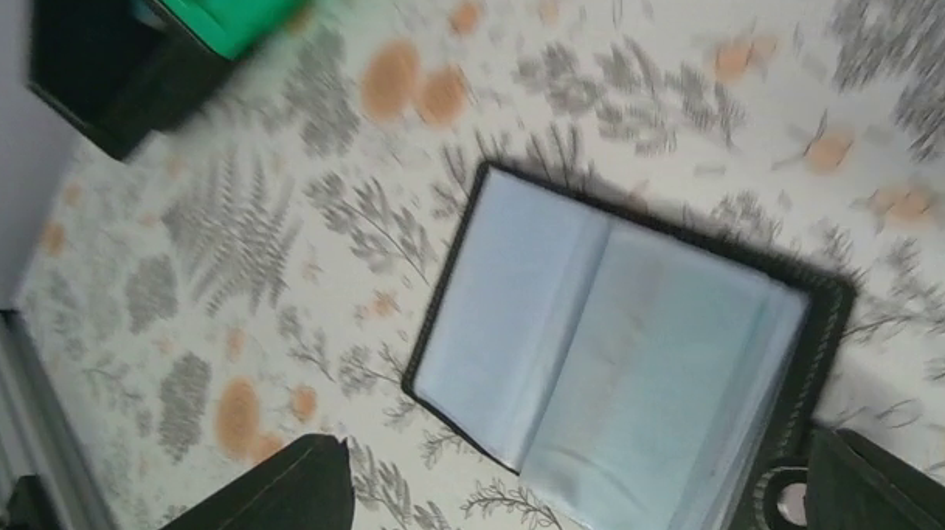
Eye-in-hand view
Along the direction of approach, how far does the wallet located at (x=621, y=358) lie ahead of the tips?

~10.6cm

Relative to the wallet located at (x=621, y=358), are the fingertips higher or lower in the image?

Lower

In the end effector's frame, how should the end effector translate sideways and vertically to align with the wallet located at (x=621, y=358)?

Right: 1.1cm / down: 5.8cm

